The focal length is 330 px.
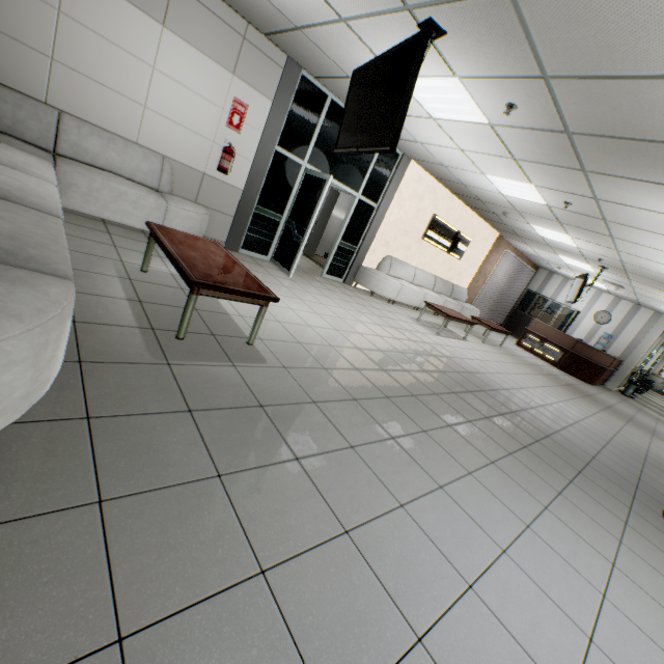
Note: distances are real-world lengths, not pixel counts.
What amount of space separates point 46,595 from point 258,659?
69 cm

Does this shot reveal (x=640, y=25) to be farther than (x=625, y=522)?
No

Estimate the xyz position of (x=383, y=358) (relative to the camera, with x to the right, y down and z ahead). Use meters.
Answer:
(0.69, 0.36, 4.47)

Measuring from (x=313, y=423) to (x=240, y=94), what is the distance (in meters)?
5.40

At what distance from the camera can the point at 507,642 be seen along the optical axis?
1.53 m

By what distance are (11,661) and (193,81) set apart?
6.10 meters

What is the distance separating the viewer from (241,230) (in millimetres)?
6332

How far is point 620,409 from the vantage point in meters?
9.59

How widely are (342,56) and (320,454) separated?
5.10 metres

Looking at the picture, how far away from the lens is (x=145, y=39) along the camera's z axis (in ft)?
14.2

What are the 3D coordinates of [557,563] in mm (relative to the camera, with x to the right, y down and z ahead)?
(1483, 1524, 2182)

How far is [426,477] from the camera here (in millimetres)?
2424

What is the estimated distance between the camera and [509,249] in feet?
42.5

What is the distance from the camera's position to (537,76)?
10.3 feet

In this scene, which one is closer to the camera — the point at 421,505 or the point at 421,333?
the point at 421,505

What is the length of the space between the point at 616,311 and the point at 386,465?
15.7 m

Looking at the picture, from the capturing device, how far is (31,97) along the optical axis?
13.1ft

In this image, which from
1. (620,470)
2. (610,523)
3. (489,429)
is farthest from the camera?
(620,470)

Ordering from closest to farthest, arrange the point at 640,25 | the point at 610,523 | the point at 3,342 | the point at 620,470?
the point at 3,342, the point at 640,25, the point at 610,523, the point at 620,470

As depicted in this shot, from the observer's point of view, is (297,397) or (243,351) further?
(243,351)

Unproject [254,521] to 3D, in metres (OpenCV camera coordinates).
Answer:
(-0.36, 0.87, 1.53)

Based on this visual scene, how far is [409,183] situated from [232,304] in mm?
6251

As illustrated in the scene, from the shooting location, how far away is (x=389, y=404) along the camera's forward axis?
327 centimetres
